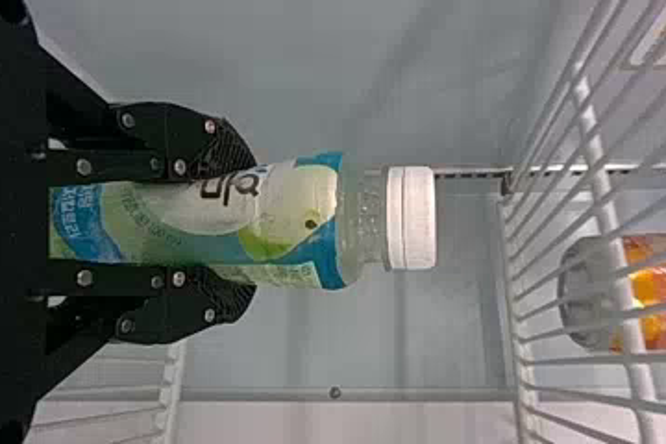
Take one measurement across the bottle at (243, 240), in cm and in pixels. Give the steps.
Real span ~ 4.3 cm
Endpoints: (243, 171), (243, 282)
Apparent span = 282 - 171 = 111 px
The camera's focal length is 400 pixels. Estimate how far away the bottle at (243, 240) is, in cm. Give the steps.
Depth = focal length * real span / apparent span = 400 * 4.3 / 111 = 15.5 cm
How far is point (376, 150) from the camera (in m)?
0.327
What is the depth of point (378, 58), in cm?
23.3
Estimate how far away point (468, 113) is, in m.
0.282
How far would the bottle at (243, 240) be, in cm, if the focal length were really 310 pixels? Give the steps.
Depth = focal length * real span / apparent span = 310 * 4.3 / 111 = 12.0 cm
